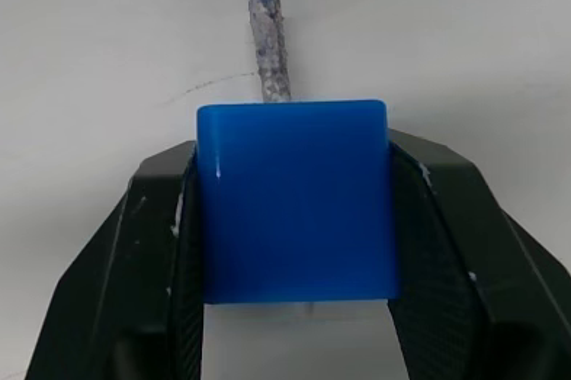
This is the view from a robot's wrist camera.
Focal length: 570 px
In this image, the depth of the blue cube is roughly 8 cm.
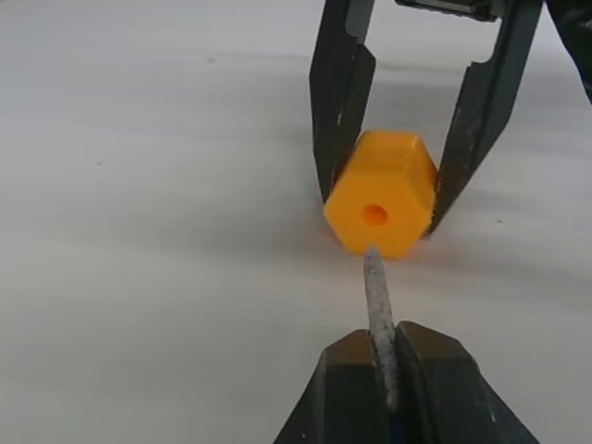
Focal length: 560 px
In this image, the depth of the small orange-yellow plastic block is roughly 16 cm.
